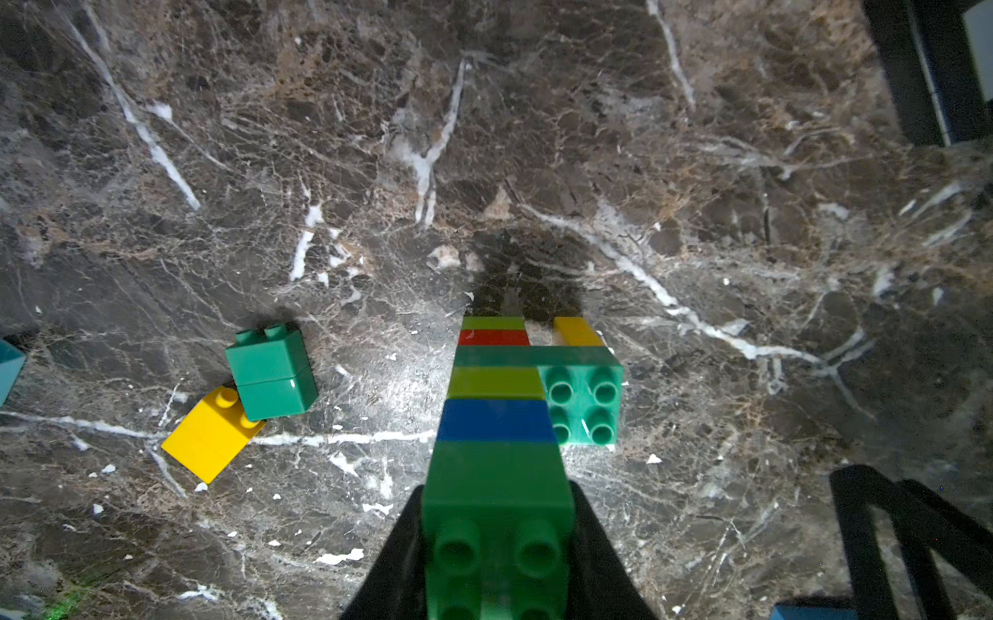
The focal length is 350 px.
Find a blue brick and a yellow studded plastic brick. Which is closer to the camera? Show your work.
Blue brick: pixel (474, 420), depth ≈ 9.4 cm
Yellow studded plastic brick: pixel (215, 431), depth ≈ 18.4 cm
Comparison: 9.4 < 18.4
Closer: blue brick
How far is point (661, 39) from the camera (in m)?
0.15
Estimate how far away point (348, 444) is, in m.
0.20
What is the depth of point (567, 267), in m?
0.18
